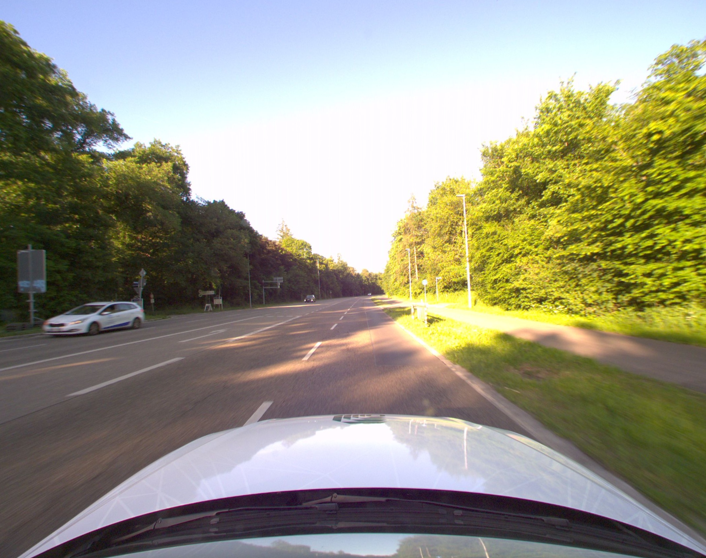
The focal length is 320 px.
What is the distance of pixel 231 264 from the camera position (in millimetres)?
41583

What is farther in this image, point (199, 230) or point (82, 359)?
point (199, 230)

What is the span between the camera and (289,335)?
41.5 feet

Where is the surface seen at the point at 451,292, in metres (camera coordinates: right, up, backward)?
(13.06, -1.86, -42.31)

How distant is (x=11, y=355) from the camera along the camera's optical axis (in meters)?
9.49

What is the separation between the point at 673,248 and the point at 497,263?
10289 millimetres

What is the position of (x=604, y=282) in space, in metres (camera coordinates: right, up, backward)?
(9.26, -0.13, -11.75)

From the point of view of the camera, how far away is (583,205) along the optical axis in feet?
40.1

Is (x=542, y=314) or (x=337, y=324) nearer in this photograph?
(x=542, y=314)

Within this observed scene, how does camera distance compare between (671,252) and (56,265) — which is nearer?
(671,252)

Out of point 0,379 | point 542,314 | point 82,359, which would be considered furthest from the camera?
point 542,314

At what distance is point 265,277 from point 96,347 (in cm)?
5076

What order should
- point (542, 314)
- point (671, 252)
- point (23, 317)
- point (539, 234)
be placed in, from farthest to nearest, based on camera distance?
point (23, 317)
point (539, 234)
point (542, 314)
point (671, 252)

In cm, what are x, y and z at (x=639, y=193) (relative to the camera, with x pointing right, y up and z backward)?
(906, 265, -1023)

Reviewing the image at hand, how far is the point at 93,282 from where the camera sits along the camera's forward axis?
22966 millimetres

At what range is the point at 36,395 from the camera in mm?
5186

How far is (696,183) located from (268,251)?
67.8m

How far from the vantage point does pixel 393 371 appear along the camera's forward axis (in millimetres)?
6345

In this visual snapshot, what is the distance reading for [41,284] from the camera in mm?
15396

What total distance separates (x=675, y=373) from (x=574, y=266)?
25.0 ft

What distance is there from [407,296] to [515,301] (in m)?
47.6

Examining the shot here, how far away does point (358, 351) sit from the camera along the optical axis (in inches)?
344

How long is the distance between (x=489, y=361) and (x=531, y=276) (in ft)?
35.6
